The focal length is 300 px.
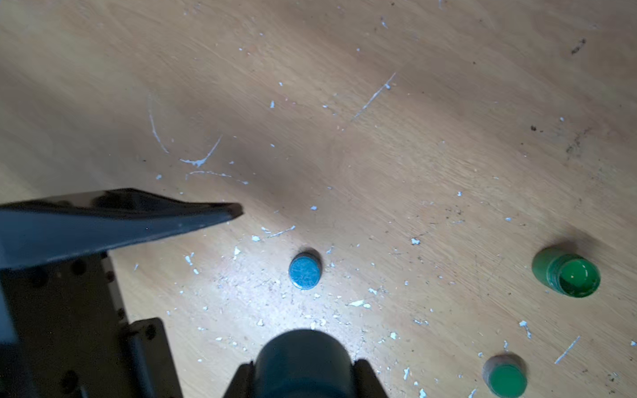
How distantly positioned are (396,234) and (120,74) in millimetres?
341

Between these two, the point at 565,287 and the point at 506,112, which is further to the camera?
the point at 506,112

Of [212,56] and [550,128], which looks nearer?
[550,128]

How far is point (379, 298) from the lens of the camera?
303 millimetres

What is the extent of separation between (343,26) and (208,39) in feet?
0.46

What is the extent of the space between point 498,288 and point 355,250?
133 mm

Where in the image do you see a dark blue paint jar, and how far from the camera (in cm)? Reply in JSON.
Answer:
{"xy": [303, 387], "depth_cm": 7.1}

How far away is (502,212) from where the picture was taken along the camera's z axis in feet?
0.95

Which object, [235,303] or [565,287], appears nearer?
[565,287]

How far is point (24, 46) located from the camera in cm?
33.4

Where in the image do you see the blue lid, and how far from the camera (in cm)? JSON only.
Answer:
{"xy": [304, 271], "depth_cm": 29.8}

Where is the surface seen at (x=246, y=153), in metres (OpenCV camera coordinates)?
(-0.076, -0.044, 0.311)

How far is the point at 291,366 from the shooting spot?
0.250ft

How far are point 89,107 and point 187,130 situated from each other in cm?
12.6

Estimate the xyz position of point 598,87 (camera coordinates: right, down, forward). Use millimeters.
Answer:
(237, -88, 278)

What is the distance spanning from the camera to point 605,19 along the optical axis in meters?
0.28

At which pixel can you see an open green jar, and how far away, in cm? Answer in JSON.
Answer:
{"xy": [566, 273], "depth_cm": 25.9}

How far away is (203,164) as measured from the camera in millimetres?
316

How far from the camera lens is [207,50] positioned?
311 mm

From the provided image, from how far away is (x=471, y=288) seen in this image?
11.57 inches
